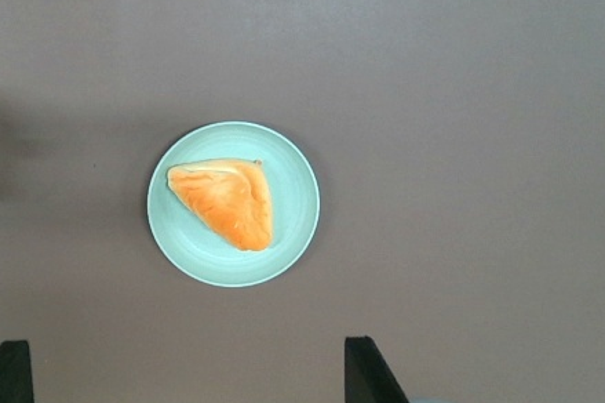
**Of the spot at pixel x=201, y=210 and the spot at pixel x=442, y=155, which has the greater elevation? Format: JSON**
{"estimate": "spot at pixel x=201, y=210"}

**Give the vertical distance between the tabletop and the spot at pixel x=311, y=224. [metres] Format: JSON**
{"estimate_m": 0.016}

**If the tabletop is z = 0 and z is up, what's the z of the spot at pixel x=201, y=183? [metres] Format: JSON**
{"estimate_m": 0.037}

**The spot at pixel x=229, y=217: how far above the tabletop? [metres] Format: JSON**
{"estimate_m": 0.044}

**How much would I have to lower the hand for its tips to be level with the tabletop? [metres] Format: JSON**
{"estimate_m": 0.472}

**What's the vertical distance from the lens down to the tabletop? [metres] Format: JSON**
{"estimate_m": 0.615}

